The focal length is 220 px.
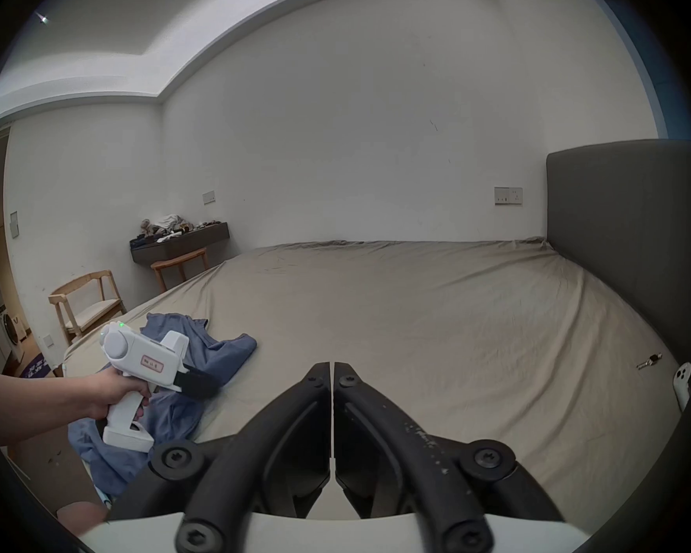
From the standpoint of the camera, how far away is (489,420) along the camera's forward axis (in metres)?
0.240

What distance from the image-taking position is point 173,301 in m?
0.793

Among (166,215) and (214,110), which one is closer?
(214,110)

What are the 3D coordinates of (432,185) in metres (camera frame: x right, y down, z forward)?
(0.473, -0.486, 1.079)

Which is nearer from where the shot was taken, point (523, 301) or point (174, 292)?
point (523, 301)

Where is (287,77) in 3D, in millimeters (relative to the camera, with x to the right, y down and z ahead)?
(-371, -1310, 1044)

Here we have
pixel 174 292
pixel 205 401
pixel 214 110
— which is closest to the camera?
pixel 205 401

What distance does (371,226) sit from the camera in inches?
50.52

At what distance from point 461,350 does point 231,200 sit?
1788mm

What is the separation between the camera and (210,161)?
1.482m

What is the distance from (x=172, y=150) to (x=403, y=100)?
2244 millimetres

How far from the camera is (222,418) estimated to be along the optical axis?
0.962ft

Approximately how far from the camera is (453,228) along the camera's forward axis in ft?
3.703

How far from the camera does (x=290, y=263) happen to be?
1.122 m

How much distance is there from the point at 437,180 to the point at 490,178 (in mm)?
307

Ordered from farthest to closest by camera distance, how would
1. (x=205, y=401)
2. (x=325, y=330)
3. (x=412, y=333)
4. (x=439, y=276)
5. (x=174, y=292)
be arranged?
(x=174, y=292)
(x=439, y=276)
(x=325, y=330)
(x=412, y=333)
(x=205, y=401)

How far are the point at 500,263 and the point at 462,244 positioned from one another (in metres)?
0.321

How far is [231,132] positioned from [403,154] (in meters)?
1.294

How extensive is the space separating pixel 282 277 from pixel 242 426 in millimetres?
704

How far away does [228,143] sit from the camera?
4.483 feet

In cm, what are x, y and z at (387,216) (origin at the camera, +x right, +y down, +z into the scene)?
(24.3, -34.0, 122.9)

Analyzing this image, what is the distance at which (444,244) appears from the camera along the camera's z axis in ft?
3.598

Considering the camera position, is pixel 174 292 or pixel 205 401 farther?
pixel 174 292
